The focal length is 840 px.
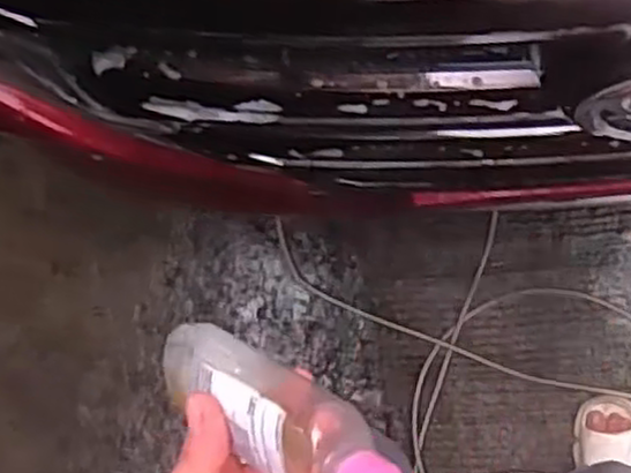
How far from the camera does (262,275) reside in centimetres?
128.8

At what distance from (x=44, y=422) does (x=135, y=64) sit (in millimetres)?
920

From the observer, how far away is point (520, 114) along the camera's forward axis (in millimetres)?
482

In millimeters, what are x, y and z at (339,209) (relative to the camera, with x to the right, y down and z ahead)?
(44, -38, 1293)

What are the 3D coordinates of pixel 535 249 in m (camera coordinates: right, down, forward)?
(0.328, 0.017, 1.213)

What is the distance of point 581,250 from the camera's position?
118.7cm

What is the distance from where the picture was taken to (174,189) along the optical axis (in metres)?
1.256

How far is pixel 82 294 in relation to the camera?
1.320m

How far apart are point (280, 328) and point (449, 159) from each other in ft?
2.485

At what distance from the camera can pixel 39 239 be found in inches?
52.88

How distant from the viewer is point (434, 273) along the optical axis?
1.269 m

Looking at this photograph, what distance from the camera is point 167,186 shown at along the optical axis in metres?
1.253

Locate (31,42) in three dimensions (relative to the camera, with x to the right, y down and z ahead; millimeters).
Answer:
(-151, -105, 538)

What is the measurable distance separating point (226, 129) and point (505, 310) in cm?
73.5

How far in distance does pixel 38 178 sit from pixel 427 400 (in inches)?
25.45

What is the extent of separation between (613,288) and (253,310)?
1.743ft

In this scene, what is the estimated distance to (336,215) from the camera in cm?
129.9
